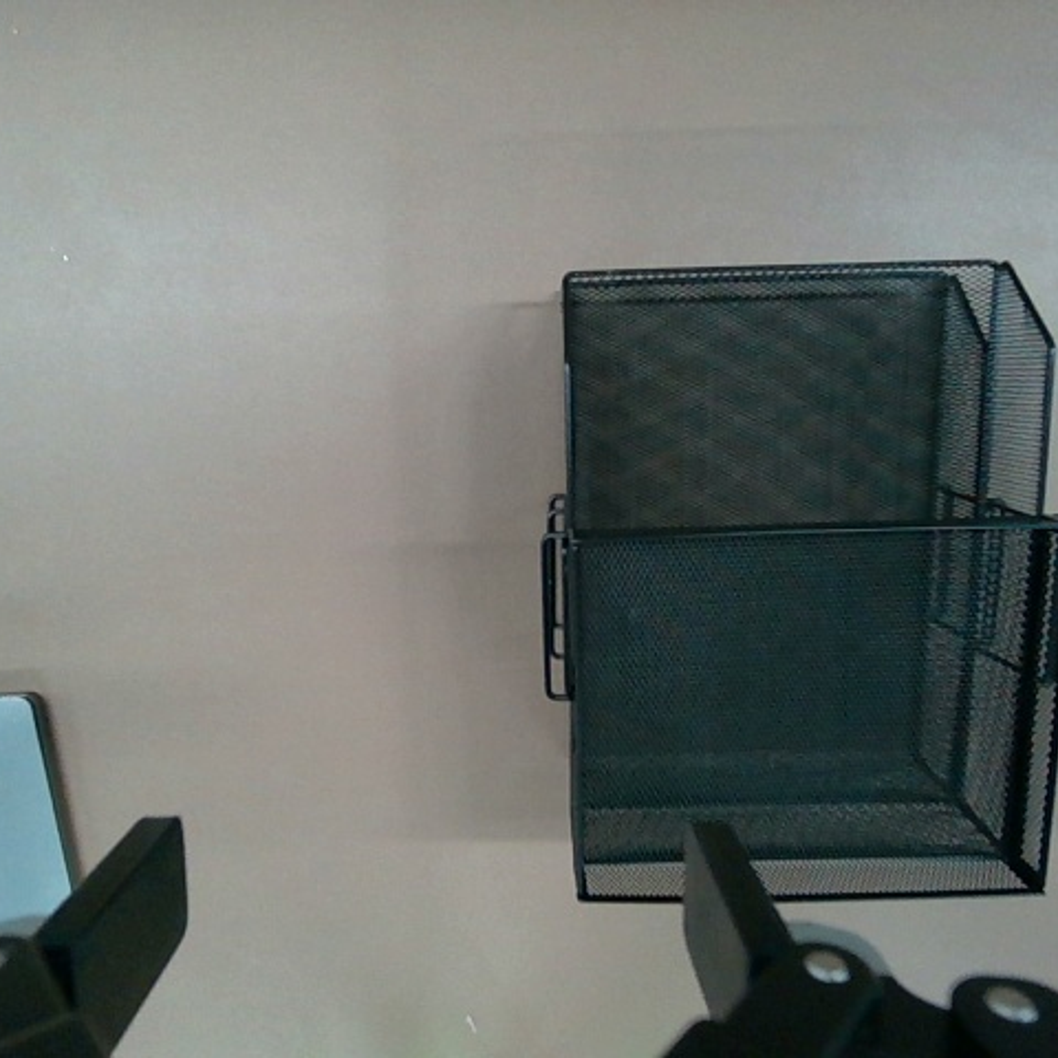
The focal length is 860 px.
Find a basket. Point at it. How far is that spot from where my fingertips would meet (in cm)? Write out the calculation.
Where the fingertips would meet: at (443, 843), depth: about 16.4 cm
Basket: at (810, 571), depth: about 56.6 cm
Ahead = object depth - fingertip depth = 56.6 - 16.4 = 40.2 cm
Right of the fingertips: about 21.8 cm
Down from the fingertips: about -3.4 cm
Straight-line distance = sqrt(ahead^2 + right^2 + down^2) = sqrt(40.2^2 + 21.8^2 + (-3.4)^2) = 45.9 cm
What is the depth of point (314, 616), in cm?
58.8
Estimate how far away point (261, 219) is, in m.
0.54
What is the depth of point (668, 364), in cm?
54.7
